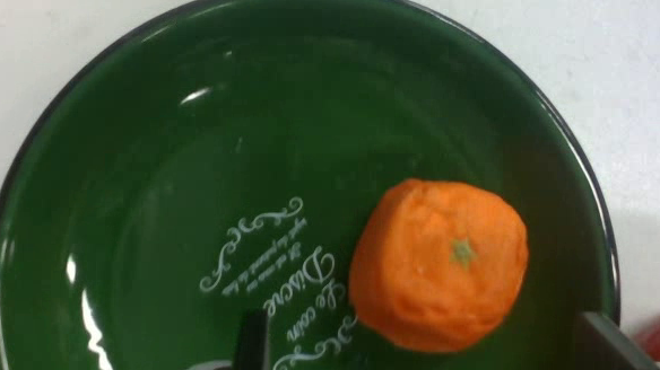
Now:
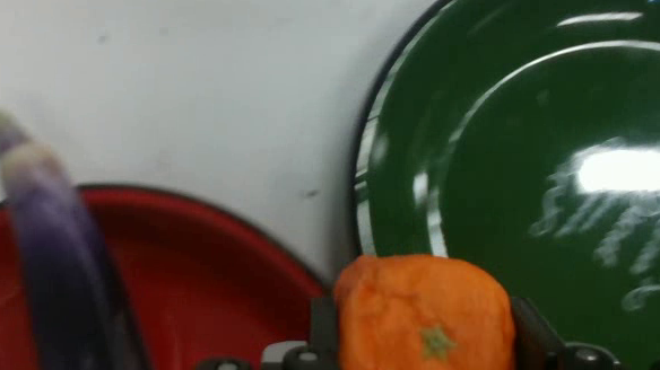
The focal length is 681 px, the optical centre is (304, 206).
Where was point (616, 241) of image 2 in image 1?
[281, 304]
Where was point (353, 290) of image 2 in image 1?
moved
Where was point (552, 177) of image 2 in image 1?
[233, 231]
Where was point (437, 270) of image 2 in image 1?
moved
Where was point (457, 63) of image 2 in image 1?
[146, 100]
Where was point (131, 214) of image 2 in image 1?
out of view
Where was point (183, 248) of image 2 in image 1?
out of view
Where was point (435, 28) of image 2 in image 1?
[116, 62]
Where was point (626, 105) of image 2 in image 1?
[316, 164]
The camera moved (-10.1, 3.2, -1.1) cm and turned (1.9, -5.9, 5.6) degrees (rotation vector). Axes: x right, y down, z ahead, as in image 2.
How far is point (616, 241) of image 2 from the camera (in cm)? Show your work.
Same point in image 1: (281, 304)
Lens distortion: small
With the camera's turn undone = (281, 304) rotated by (-1.9, 5.9, -5.6) degrees = (362, 326)
Shift in x = 362 − 616 = -254 px
Pixels from centre = 362 − 304 = 58 px
Depth = (focal length × move right − pixels from centre × move ahead) / shift = (681 × (-10.1) − 58 × (-1.1)) / (-254) = (-6878.1 − (-63.8)) / (-254) = -6814.3 / (-254) = 26.8 cm
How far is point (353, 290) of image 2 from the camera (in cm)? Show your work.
Same point in image 1: it moved, so can't triangulate
Depth ≈ 17.0 cm
